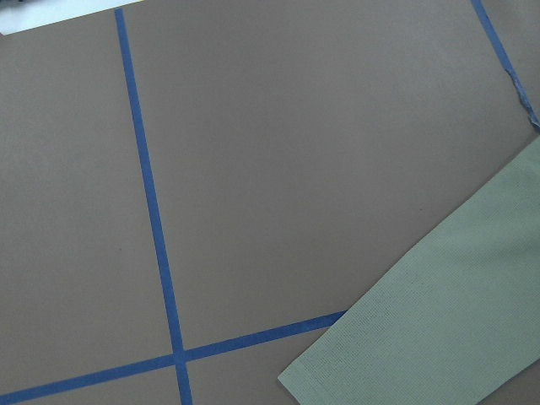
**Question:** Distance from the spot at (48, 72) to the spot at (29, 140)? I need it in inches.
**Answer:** 3.3 inches.

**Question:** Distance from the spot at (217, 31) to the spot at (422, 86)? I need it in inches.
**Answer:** 9.3 inches.

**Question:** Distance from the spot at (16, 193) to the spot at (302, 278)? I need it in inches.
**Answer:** 12.1 inches.

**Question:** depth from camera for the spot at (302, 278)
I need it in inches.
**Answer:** 14.7 inches.

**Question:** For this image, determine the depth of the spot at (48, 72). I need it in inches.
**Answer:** 17.4 inches.

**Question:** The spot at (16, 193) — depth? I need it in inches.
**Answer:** 16.0 inches.

